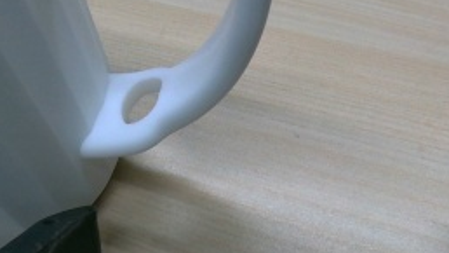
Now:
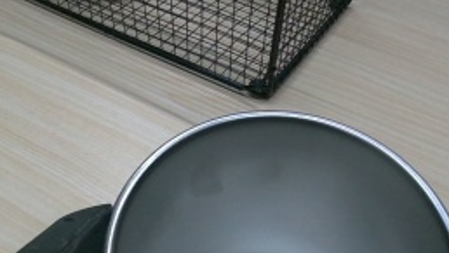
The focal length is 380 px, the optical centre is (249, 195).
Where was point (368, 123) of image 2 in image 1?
out of view
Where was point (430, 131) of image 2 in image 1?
out of view
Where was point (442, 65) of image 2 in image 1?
out of view
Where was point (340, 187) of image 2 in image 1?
out of view
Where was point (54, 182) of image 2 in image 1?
out of view
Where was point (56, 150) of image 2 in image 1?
out of view
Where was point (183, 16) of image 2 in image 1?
out of view
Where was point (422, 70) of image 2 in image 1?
out of view
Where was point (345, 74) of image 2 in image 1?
out of view
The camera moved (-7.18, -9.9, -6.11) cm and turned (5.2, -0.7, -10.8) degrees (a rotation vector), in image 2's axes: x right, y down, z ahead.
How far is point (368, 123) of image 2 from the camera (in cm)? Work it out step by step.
In image 1: out of view, so can't triangulate
Depth by eye ≈ 29.8 cm
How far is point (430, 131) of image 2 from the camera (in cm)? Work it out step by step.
In image 1: out of view, so can't triangulate
Depth by eye ≈ 29.9 cm
